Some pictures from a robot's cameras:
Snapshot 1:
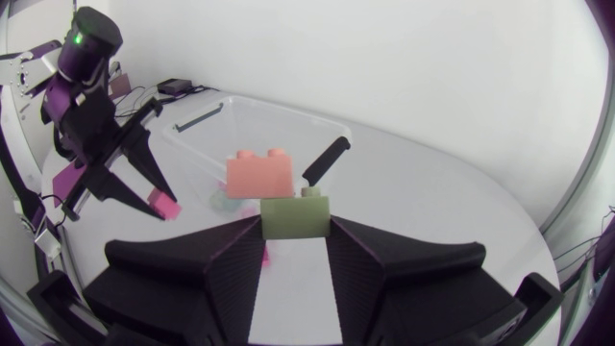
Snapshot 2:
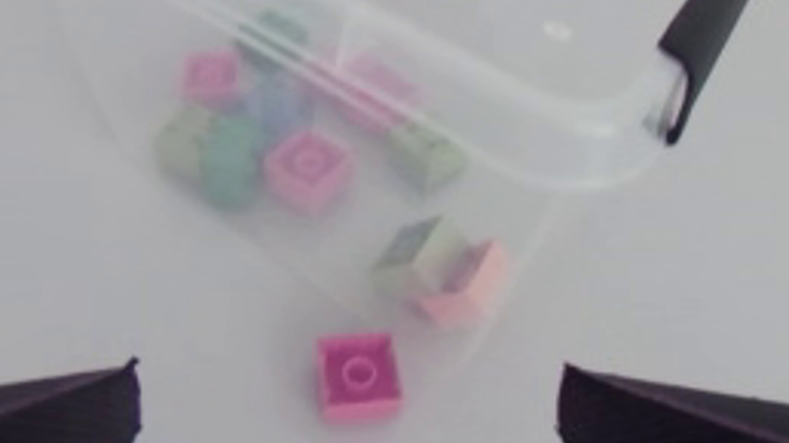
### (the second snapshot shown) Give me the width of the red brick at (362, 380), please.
It measures about 3 cm.

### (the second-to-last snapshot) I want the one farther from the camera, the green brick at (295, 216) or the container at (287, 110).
The container, it's more distant.

